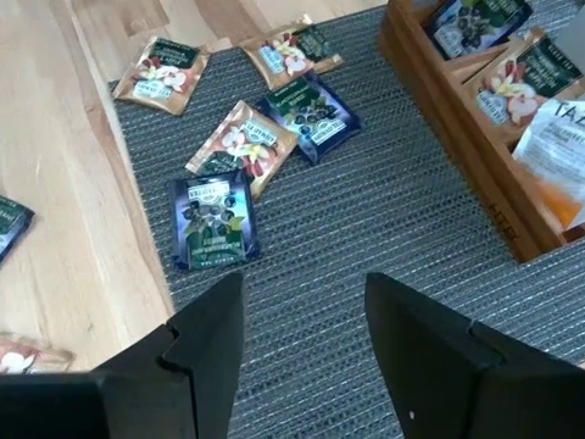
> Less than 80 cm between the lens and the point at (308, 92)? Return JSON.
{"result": true}
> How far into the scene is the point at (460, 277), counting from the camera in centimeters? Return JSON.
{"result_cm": 30.2}
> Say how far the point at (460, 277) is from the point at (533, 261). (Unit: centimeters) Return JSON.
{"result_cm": 6.0}
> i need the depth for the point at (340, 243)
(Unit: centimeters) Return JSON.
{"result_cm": 30.5}
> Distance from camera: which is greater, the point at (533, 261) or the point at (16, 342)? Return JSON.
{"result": "point at (533, 261)"}
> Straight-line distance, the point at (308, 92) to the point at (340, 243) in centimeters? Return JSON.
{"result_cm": 14.1}
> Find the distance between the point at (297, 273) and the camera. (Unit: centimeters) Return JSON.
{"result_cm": 29.4}
